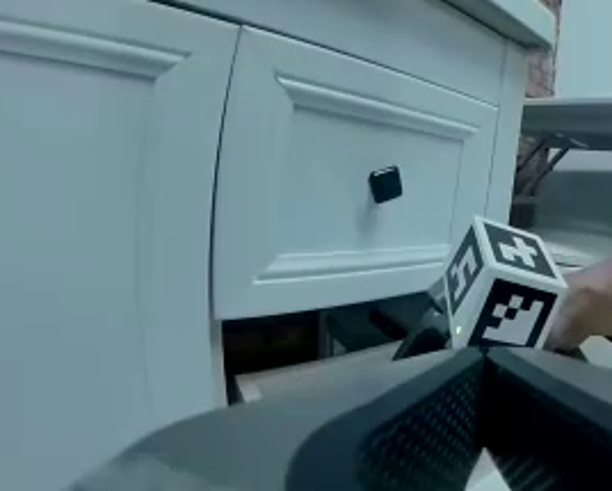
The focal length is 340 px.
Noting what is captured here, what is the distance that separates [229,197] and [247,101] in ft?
0.235

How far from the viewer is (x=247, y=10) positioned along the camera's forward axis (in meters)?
0.237

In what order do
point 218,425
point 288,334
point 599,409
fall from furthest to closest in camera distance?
1. point 288,334
2. point 218,425
3. point 599,409

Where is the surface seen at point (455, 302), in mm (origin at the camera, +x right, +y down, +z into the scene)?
(102, 45, 235)

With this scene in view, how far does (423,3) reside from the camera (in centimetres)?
27.3

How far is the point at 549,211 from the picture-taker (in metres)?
0.976

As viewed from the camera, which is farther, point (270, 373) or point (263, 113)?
point (270, 373)

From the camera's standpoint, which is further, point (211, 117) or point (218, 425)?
point (211, 117)

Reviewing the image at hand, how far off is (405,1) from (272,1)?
128mm

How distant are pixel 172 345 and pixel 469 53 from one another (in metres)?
0.393

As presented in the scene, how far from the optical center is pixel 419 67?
0.966 ft

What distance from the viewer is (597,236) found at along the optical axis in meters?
0.655

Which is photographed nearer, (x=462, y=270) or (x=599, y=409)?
(x=599, y=409)

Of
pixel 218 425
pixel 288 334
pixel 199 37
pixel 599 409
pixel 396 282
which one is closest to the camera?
pixel 599 409

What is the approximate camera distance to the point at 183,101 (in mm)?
245

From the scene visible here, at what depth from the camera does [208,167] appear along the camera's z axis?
26.5 cm

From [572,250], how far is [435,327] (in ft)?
1.614

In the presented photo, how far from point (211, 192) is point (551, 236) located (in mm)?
758

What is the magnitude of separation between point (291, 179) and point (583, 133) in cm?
70.7

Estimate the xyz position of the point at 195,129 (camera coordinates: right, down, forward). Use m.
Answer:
(-0.082, -0.078, 0.253)

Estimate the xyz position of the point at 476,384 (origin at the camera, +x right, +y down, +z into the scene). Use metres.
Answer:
(0.048, 0.045, 0.097)

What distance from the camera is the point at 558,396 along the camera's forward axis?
6.8 cm

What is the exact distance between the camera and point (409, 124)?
1.001ft
